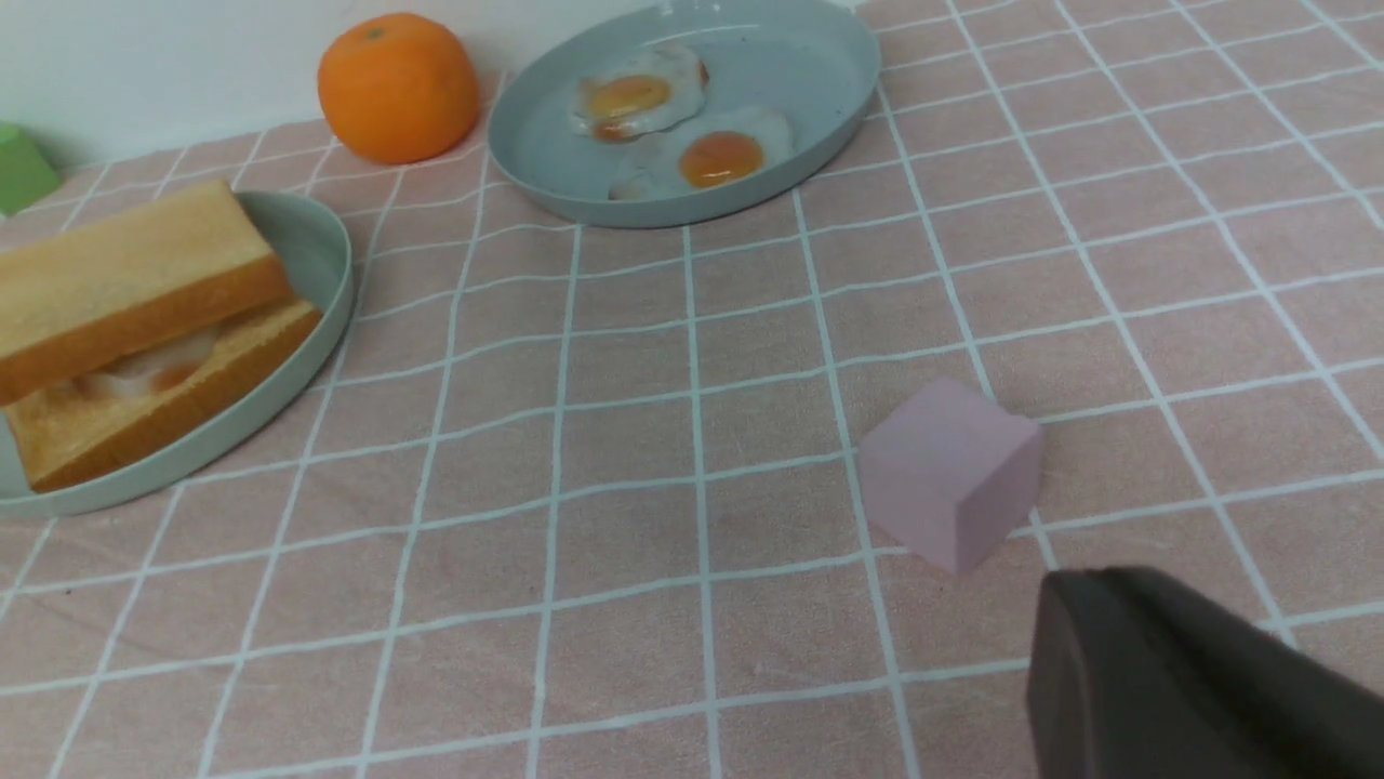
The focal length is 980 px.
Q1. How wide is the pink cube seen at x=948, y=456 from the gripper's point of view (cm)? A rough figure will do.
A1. 5 cm

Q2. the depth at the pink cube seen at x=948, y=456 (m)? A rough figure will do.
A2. 0.25 m

